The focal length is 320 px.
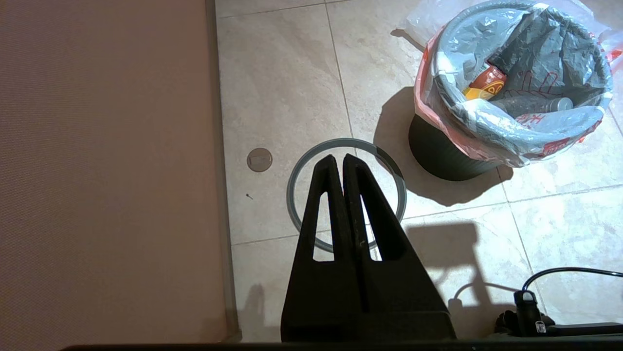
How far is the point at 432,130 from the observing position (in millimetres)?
599

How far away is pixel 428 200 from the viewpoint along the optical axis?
68.3cm

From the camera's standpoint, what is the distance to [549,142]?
41.1cm

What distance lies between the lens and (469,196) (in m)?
0.681

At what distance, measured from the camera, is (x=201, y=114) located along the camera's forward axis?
621 millimetres

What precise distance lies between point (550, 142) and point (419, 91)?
19.0 centimetres

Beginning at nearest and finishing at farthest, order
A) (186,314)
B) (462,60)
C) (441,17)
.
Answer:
1. (186,314)
2. (462,60)
3. (441,17)

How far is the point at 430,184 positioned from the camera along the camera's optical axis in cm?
69.2

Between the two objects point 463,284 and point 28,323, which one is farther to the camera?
point 463,284

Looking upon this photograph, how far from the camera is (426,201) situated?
26.86 inches

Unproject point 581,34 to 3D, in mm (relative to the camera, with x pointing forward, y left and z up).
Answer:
(473, -414, 221)

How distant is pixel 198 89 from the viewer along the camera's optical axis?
625 mm

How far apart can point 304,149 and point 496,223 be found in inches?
17.36

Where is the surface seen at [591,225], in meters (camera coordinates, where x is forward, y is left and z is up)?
(0.652, -0.591, -0.095)

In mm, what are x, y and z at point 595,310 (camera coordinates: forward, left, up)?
(607, -558, -252)

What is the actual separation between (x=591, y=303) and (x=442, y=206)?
33.1 centimetres

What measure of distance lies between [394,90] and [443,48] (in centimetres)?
30.1

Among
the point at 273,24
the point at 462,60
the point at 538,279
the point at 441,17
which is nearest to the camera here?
the point at 462,60

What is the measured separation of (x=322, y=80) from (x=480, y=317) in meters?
0.625

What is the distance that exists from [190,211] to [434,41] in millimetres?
476

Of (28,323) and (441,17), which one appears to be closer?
(28,323)

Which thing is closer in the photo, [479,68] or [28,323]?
[28,323]

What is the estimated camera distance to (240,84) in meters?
0.786
